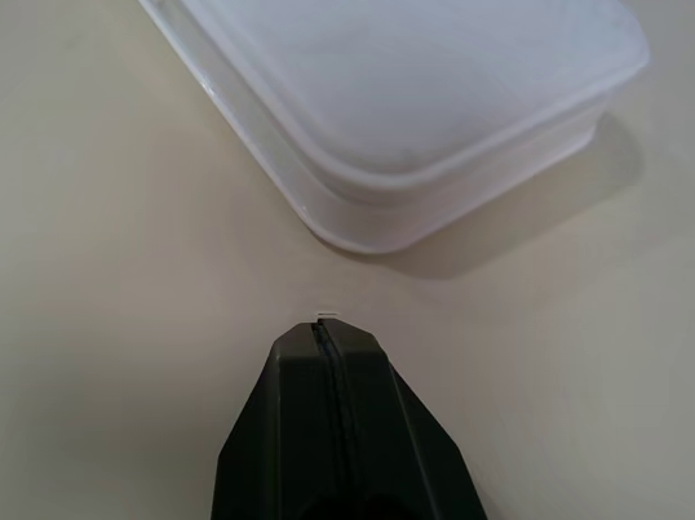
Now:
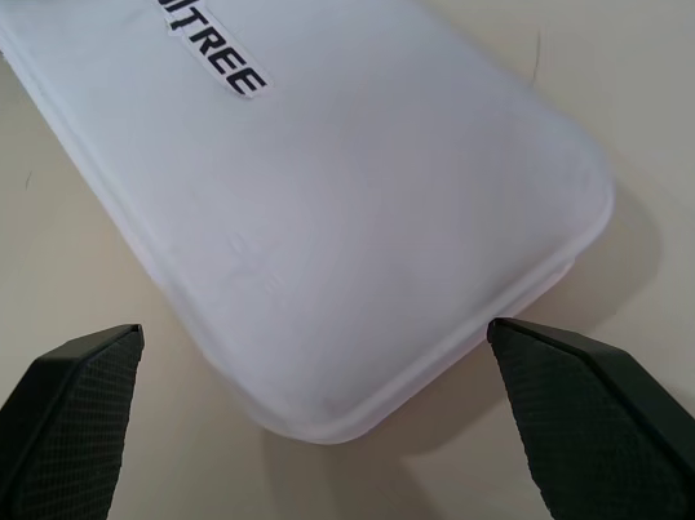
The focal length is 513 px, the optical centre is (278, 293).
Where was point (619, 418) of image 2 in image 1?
on the gripper
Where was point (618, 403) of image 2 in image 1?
on the gripper
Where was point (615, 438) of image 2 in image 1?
on the gripper
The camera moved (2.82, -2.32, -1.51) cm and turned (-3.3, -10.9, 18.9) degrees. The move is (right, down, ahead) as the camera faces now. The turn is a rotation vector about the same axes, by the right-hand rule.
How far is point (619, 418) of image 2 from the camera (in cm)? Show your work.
Same point in image 1: it moves with the camera, so can't triangulate
Depth by eye ≈ 6.5 cm
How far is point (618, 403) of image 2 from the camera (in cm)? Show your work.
Same point in image 1: it moves with the camera, so can't triangulate
Depth by eye ≈ 6.5 cm
